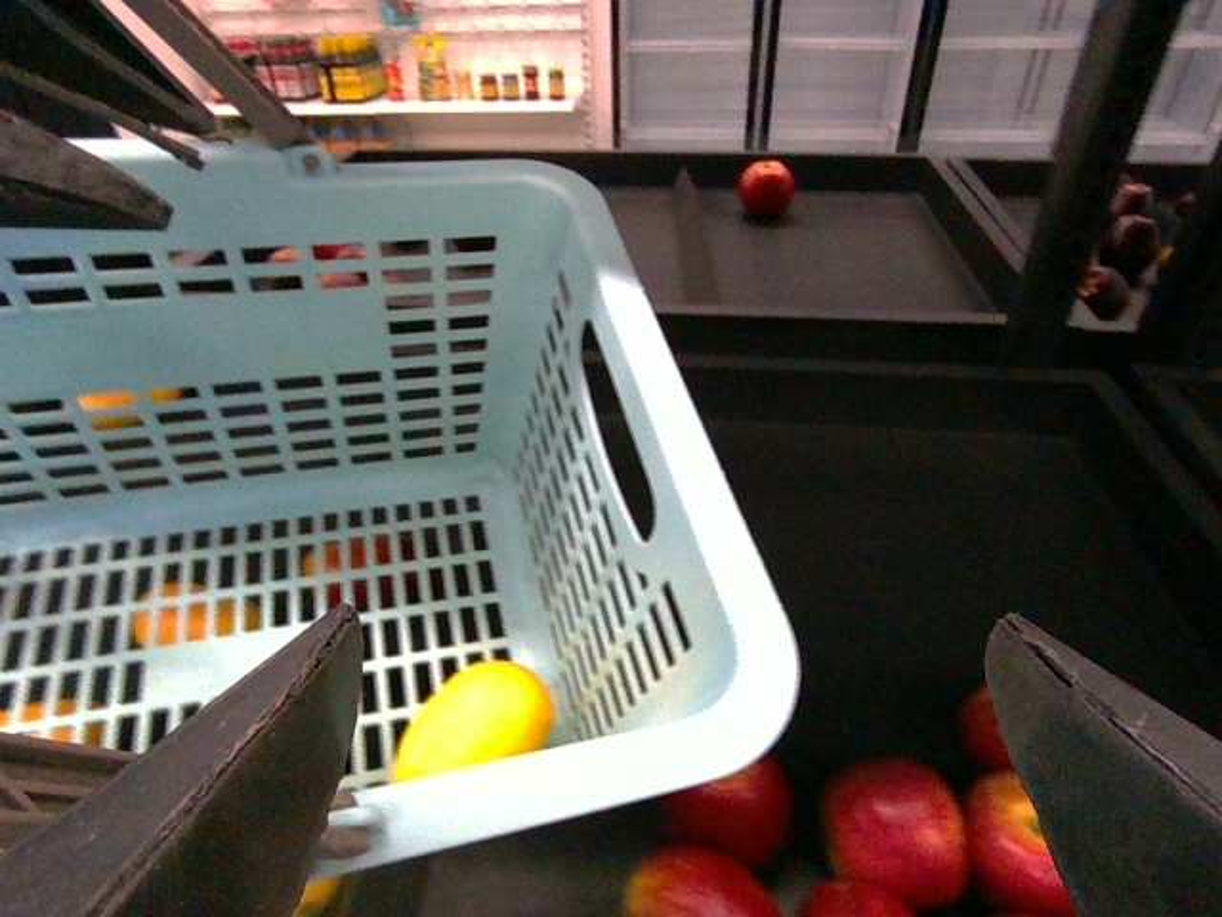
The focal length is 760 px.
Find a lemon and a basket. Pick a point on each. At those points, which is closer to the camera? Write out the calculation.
Lemon: at (493, 711), depth ≈ 32.7 cm
Basket: at (392, 415), depth ≈ 42.3 cm
Comparison: 32.7 < 42.3
Closer: lemon
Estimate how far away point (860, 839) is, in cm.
39.7
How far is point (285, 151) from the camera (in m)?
0.31
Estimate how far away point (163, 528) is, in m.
0.42
